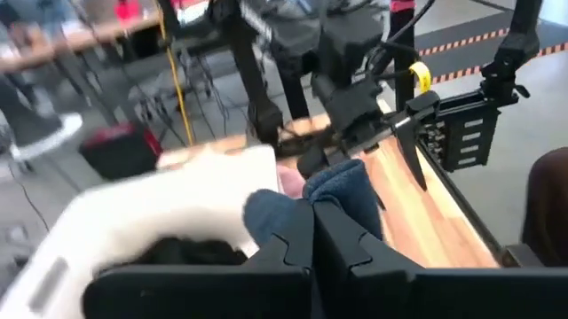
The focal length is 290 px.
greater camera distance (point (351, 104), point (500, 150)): point (500, 150)
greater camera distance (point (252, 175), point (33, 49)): point (33, 49)
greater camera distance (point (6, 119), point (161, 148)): point (161, 148)
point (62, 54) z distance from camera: 2.14 m
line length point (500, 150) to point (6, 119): 2.64 m
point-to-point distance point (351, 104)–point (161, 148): 2.27 m
